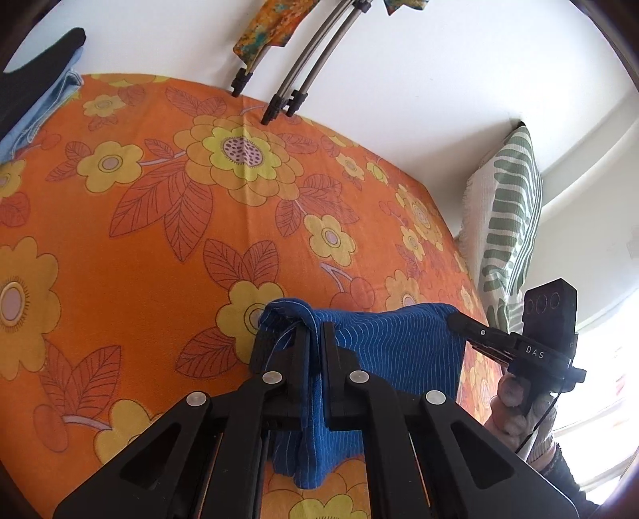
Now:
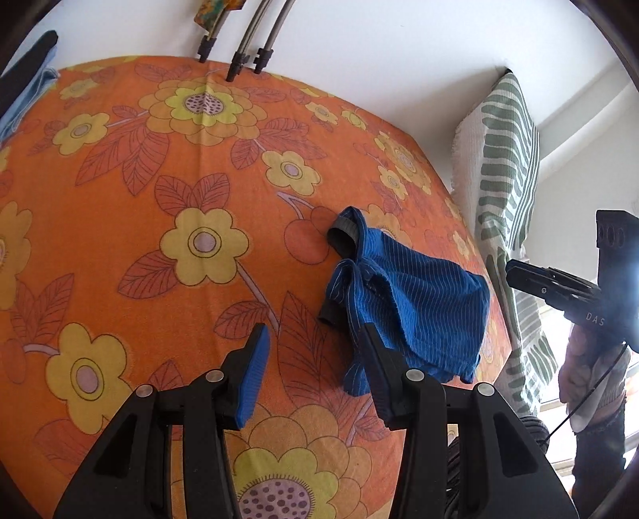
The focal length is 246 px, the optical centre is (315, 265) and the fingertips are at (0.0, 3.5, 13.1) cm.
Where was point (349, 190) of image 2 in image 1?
[379, 257]
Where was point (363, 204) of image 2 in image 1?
[391, 271]
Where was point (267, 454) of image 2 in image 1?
[316, 502]
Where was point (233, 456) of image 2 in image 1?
[289, 506]
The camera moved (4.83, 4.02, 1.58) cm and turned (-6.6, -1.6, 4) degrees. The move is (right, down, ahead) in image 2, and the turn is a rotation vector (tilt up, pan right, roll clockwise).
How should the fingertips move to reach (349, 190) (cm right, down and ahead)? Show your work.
In image 1: (379, 257)
Lens distortion: small
Corrected for the turn = (379, 257) rotated by (6.6, 1.6, -4) degrees = (385, 223)
Parallax in x = 385 − 349 = 36 px
Pixels from centre = 385 − 315 = 70 px
Depth = (focal length × move right − pixels from centre × move ahead) ÷ parallax = (246 × 4.83 − 70 × 1.58) ÷ 36 = (1188.18 − 110.6) ÷ 36 = 1077.58 ÷ 36 = 29.9 cm
Right of the camera ≈ 4.4 cm
Down from the camera ≈ -9.5 cm
Offset = (right, down, depth) − fingertips = (4.4, -9.5, 29.9) − (0.0, 3.5, 13.1) = (4.4, -13.0, 16.8) cm
Between the fingers? no
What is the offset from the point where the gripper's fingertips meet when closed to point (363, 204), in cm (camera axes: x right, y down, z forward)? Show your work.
In image 1: (391, 271)
Lens distortion: small
Corrected for the turn = (391, 271) rotated by (6.6, 1.6, -4) degrees = (398, 237)
Parallax in x = 398 − 363 = 35 px
Pixels from centre = 398 − 315 = 83 px
Depth = (focal length × move right − pixels from centre × move ahead) ÷ parallax = (246 × 4.83 − 83 × 1.58) ÷ 35 = (1188.18 − 131.14) ÷ 35 = 1057.04 ÷ 35 = 30.2 cm
Right of the camera ≈ 6.2 cm
Down from the camera ≈ -7.8 cm
Offset = (right, down, depth) − fingertips = (6.2, -7.8, 30.2) − (0.0, 3.5, 13.1) = (6.2, -11.3, 17.1) cm
Between the fingers? no
